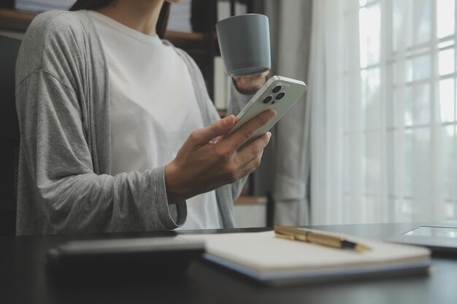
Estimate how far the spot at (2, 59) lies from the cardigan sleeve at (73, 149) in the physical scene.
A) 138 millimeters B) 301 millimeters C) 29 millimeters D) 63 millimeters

B) 301 millimeters

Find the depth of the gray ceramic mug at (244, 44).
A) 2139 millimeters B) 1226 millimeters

B) 1226 millimeters

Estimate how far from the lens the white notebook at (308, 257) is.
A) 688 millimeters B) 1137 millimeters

A) 688 millimeters

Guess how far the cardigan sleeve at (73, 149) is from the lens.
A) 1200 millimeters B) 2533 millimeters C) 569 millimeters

A) 1200 millimeters

